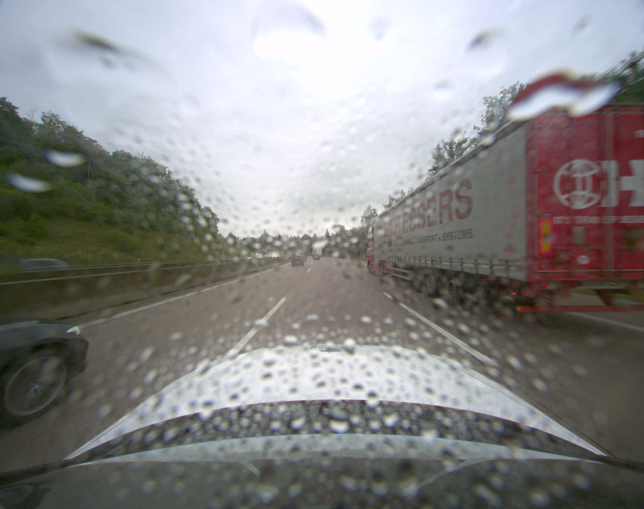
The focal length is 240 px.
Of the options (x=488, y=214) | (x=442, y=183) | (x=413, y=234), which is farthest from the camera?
(x=413, y=234)

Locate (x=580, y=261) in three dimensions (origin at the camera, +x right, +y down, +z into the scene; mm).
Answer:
(3605, 113, 3422)

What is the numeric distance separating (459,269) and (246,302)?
6391 millimetres

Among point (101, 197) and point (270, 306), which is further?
point (101, 197)

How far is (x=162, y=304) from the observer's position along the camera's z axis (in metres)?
7.70

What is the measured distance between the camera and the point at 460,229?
619 cm

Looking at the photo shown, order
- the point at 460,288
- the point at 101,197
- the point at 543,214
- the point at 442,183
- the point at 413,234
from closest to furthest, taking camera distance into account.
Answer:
1. the point at 543,214
2. the point at 460,288
3. the point at 442,183
4. the point at 413,234
5. the point at 101,197

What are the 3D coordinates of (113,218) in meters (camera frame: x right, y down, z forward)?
(-38.73, -6.17, 43.83)

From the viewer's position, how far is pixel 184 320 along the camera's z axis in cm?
582

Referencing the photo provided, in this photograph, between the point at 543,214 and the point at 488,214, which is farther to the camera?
the point at 488,214

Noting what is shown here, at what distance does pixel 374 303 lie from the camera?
24.0 feet

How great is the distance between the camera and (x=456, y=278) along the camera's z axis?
21.9 ft

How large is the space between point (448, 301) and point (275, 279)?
407 inches

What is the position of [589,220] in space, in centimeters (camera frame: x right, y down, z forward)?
(371, -45, 340)

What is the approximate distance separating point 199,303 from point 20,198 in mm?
40415

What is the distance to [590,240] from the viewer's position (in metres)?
3.39

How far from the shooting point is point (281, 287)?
1126 cm

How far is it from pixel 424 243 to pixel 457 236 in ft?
6.87

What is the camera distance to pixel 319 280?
1398 centimetres

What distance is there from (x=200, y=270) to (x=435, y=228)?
11.6m

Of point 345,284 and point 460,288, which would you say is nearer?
point 460,288

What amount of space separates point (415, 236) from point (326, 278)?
686 cm

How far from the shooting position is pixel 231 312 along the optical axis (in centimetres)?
648
